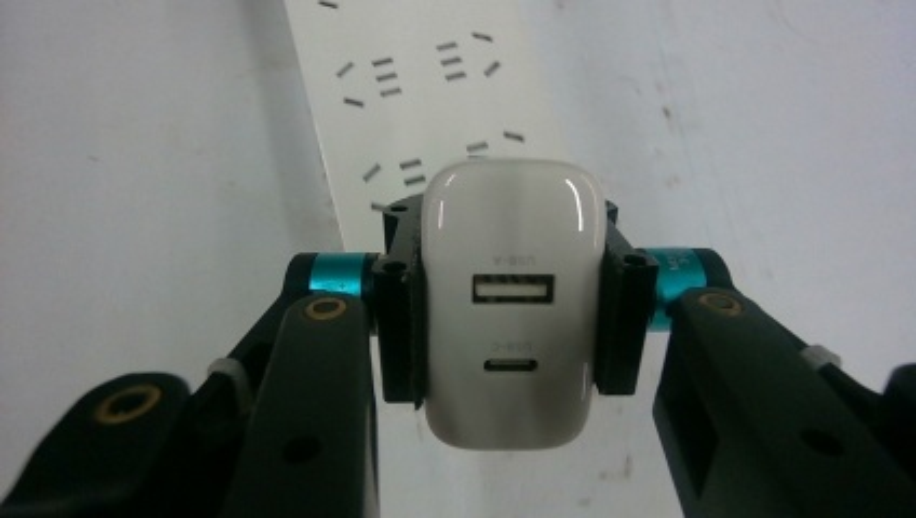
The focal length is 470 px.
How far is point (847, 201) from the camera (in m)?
0.20
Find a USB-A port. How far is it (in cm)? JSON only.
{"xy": [497, 288], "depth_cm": 8.9}
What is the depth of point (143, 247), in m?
0.19
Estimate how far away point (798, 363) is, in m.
0.06
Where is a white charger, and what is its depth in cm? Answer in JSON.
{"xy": [513, 210], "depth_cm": 8.7}
